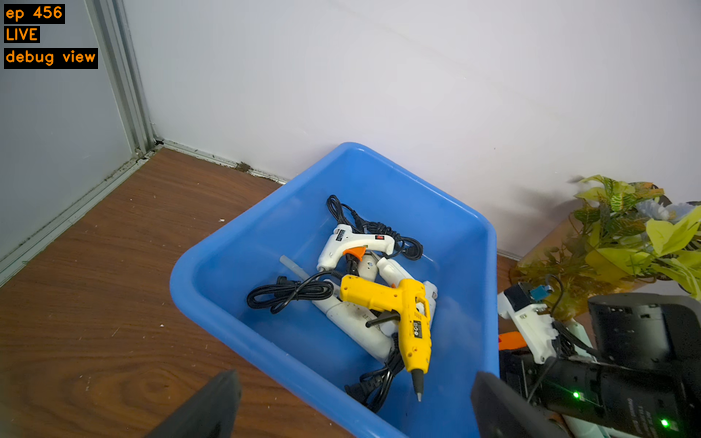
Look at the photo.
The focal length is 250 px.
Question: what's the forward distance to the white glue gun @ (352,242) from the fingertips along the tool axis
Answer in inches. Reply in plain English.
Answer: Ignoring sideways offset, the white glue gun @ (352,242) is ahead of the fingertips along the gripper's axis by 11.3in.

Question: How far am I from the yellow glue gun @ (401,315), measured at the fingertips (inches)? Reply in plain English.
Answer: From the end effector fingertips to the yellow glue gun @ (401,315) it is 8.2in.

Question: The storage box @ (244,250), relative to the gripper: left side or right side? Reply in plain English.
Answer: To center on the storage box @ (244,250), the arm must translate left.

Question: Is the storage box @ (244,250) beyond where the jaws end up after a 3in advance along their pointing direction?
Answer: yes

